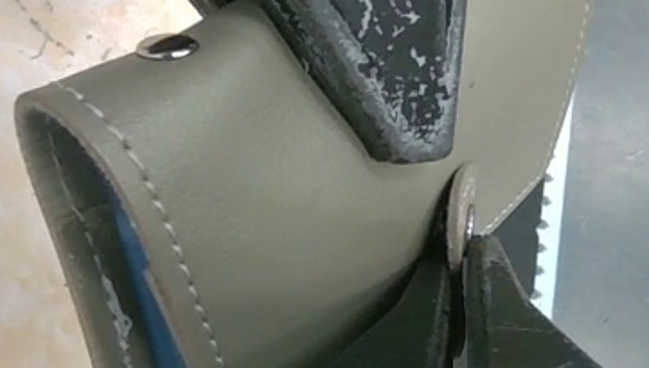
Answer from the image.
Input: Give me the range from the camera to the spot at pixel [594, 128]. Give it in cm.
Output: The camera is 36.2 centimetres from the spot at pixel [594, 128].
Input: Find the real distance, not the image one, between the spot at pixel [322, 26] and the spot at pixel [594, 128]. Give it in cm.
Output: Around 29.9 centimetres.
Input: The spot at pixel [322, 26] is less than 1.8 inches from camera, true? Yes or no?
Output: No.
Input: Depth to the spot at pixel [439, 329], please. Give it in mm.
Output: The spot at pixel [439, 329] sits about 99 millimetres away.
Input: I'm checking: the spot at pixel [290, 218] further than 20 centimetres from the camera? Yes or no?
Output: No.
